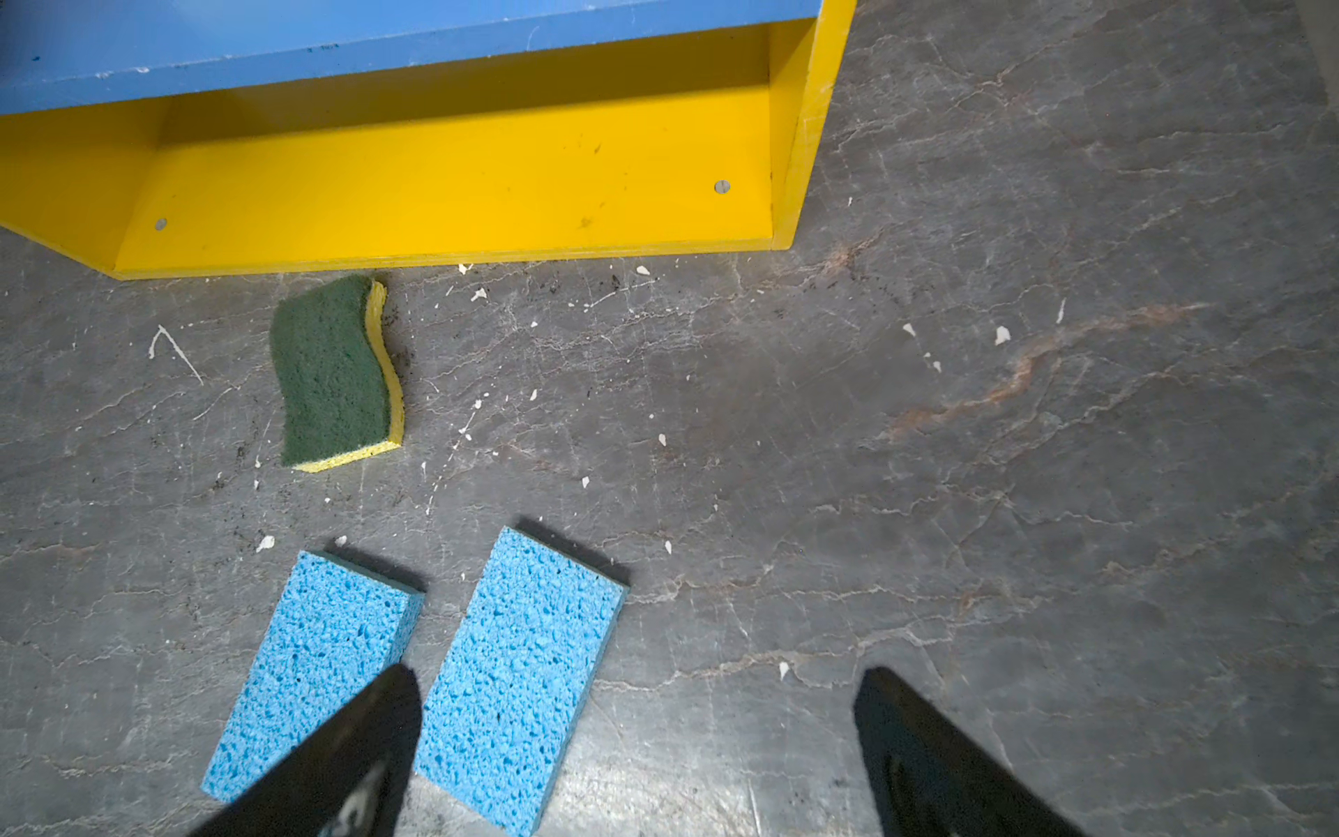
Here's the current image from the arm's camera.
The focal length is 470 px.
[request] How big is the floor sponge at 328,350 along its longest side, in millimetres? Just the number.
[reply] 113
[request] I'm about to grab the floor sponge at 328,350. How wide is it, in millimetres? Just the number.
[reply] 73
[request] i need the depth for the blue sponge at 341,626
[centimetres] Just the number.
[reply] 25.7
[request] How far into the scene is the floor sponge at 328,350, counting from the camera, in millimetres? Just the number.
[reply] 294
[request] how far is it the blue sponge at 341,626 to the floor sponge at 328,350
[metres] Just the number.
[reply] 0.154
